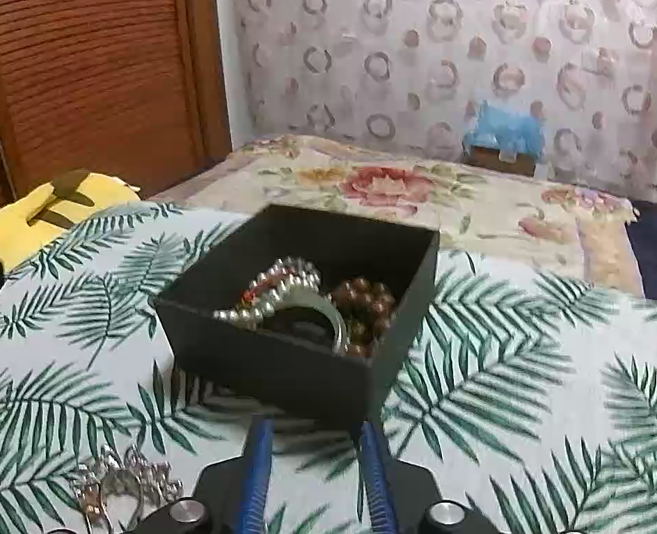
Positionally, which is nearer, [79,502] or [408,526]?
[408,526]

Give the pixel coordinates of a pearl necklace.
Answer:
[278, 284]

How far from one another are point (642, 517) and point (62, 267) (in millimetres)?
505

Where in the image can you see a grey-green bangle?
(319, 308)

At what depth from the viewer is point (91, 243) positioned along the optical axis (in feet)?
1.356

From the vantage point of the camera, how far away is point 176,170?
4.426 ft

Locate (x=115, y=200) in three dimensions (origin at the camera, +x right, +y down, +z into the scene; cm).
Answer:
(-40.5, -13.7, 74.9)

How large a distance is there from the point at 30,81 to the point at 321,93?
1.605m

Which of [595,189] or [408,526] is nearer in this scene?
[408,526]

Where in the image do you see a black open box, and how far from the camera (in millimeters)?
(278,371), 203 millimeters

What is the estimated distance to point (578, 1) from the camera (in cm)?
142.1

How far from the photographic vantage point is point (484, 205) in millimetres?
1130

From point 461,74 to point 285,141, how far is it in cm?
98.5

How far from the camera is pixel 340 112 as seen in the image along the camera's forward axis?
2.175m

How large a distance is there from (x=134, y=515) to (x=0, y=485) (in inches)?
3.93

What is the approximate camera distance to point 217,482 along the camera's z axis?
0.085 metres

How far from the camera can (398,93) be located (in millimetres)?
2010

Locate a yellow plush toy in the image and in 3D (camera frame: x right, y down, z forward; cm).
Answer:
(55,211), at (-50.7, -12.1, 68.5)

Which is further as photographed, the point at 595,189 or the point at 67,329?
the point at 595,189

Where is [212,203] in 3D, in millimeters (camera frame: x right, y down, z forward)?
(-301, -171, 1093)

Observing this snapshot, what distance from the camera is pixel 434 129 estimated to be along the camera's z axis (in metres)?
2.034
